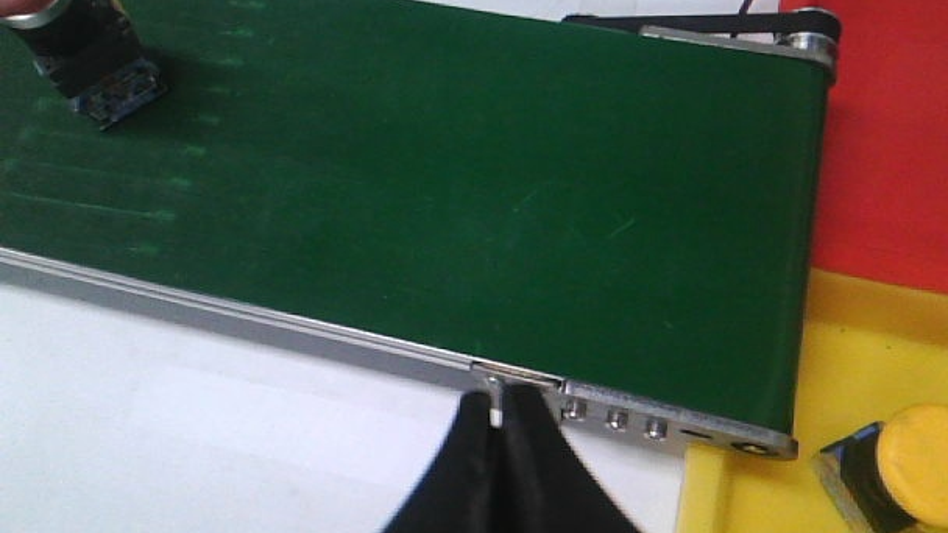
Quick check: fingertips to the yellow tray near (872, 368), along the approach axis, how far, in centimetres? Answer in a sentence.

Looking down the gripper's axis, the fingertips are behind the yellow tray near (872, 368) by 19 centimetres.

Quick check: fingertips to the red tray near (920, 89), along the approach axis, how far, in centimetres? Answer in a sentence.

Looking down the gripper's axis, the fingertips are behind the red tray near (920, 89) by 28 centimetres.

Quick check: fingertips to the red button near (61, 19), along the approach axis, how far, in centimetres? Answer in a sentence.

Looking down the gripper's axis, the fingertips are behind the red button near (61, 19) by 18 centimetres.

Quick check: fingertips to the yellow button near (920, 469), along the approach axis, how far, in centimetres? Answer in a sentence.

Looking down the gripper's axis, the fingertips are behind the yellow button near (920, 469) by 11 centimetres.

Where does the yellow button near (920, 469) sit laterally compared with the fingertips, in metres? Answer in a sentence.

The TCP must translate sideways to align with the yellow button near (920, 469), by 0.13 metres to the right.

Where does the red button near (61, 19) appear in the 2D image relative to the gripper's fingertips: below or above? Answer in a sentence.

In the 2D image, the red button near (61, 19) is above the gripper's fingertips.

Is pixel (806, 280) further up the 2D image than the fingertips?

Yes.

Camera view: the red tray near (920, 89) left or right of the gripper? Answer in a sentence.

The red tray near (920, 89) is positioned to the gripper's right.

